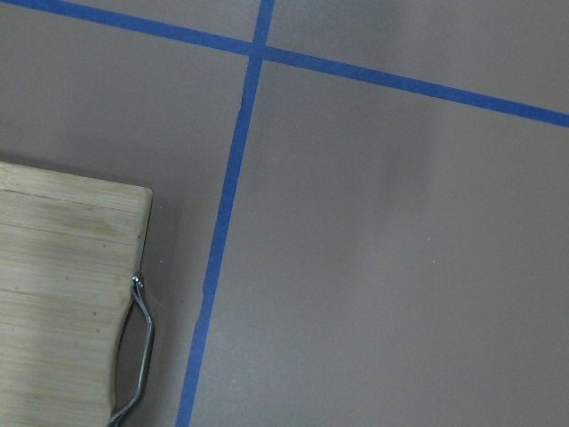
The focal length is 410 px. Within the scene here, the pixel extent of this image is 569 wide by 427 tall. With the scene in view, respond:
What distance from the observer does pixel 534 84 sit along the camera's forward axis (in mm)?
328

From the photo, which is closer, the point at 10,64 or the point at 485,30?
the point at 10,64

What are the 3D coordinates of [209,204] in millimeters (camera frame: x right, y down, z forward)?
(-57, -6, 310)

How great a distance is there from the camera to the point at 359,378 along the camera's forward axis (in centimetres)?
32.0

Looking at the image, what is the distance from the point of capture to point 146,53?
1.001 feet

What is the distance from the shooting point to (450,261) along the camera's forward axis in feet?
1.066

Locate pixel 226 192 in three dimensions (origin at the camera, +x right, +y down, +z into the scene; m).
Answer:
(-0.045, -0.015, 0.311)

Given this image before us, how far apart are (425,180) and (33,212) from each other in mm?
287

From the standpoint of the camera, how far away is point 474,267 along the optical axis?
326 mm

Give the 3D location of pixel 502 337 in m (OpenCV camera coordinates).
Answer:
(0.174, 0.100, 0.329)

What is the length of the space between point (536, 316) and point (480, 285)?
0.178 ft

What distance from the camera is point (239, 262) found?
1.024 ft

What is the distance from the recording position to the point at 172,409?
0.309 meters

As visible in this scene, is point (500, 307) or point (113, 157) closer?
point (113, 157)

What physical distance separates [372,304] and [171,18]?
10.45 inches

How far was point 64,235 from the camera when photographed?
28.5 centimetres

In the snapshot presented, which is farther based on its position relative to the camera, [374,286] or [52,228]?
[374,286]

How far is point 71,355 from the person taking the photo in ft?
0.938

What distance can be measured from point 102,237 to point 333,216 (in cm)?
16.8

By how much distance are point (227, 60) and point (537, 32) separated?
0.248m

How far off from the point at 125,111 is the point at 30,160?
0.077m
